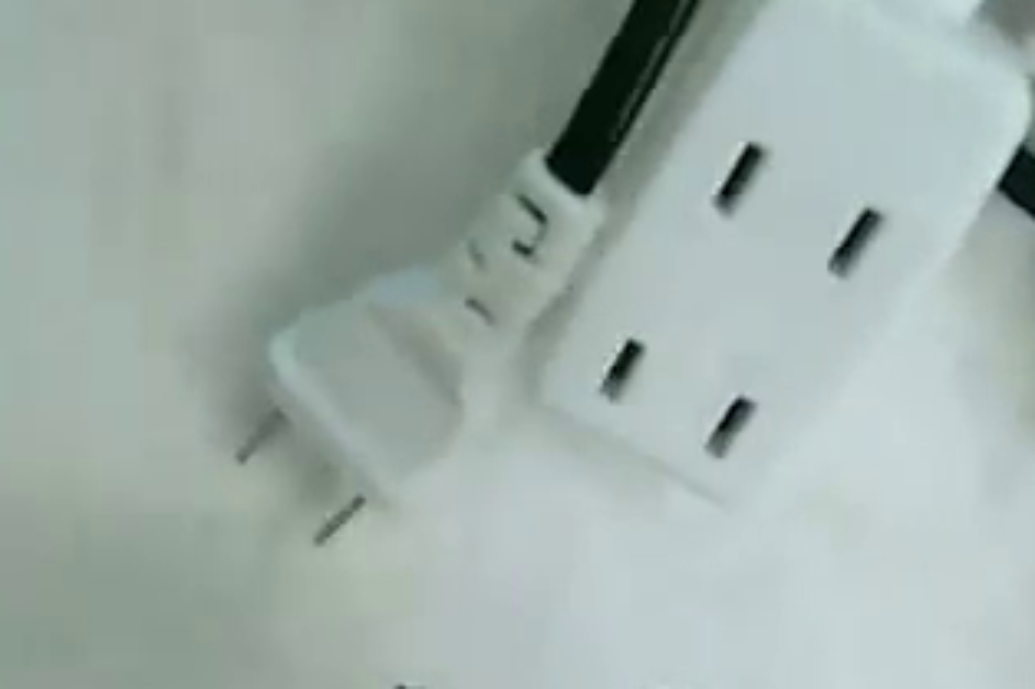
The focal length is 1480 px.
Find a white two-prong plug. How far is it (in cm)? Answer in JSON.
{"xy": [384, 380], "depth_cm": 16.0}
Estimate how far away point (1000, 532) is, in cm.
16.7
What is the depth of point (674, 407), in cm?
14.9
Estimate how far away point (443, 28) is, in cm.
15.1
